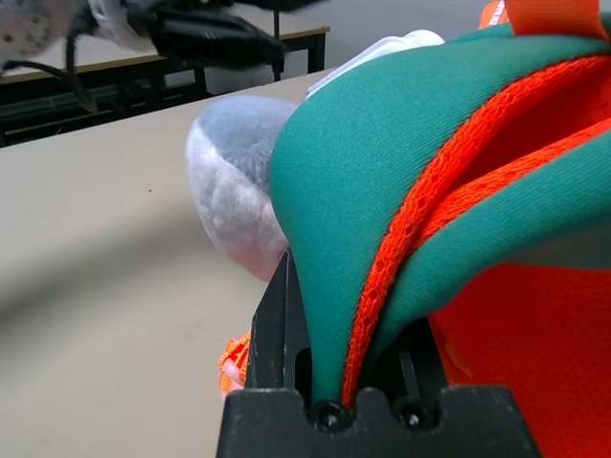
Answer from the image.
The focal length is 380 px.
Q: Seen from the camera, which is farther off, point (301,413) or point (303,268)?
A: Farther: point (303,268)
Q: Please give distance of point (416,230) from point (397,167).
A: That's roughly 12 mm.
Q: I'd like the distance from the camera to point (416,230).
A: About 68 mm.
